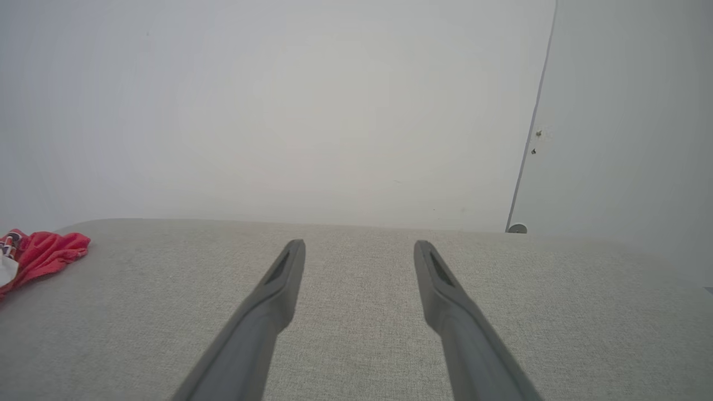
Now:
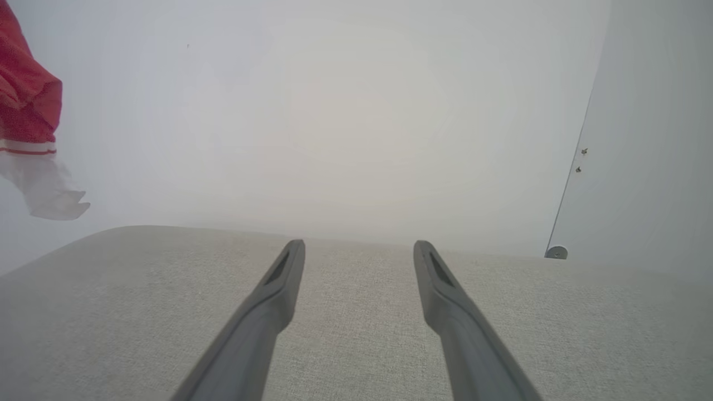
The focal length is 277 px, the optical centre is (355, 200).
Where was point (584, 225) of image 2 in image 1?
[540, 202]
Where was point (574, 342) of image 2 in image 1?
[517, 300]
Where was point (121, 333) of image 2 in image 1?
[92, 317]
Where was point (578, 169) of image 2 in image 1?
[533, 151]
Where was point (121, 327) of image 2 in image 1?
[92, 311]
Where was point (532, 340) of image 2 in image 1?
[480, 300]
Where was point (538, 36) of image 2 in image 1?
[493, 24]
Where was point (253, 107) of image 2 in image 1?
[220, 95]
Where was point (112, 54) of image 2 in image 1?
[70, 42]
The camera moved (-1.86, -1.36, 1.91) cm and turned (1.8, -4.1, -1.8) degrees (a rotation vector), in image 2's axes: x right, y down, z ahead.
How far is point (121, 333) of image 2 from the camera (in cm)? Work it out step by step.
In image 1: (92, 317)
Lens distortion: too large to triangulate
Estimated depth ≈ 27.6 cm
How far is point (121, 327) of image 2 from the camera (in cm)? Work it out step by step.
In image 1: (92, 311)
Lens distortion: too large to triangulate
Estimated depth ≈ 28.3 cm
